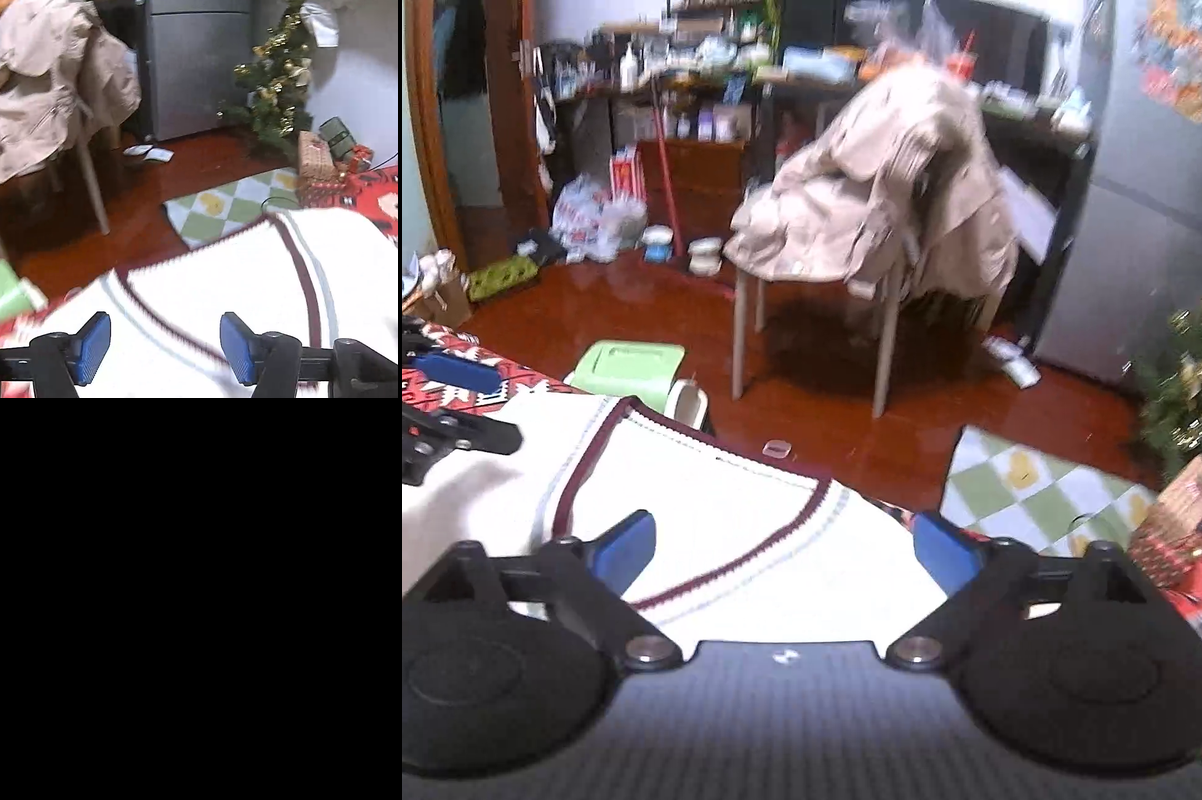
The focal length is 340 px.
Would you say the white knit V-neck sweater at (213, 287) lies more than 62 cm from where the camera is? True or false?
False

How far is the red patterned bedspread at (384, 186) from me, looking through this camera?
About 42.9 cm.

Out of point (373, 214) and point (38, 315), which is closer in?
Point (38, 315) is nearer.

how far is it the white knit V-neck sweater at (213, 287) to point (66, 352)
20.1 cm

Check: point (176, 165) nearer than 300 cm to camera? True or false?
True

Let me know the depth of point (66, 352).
I'd estimate 8.4 cm.

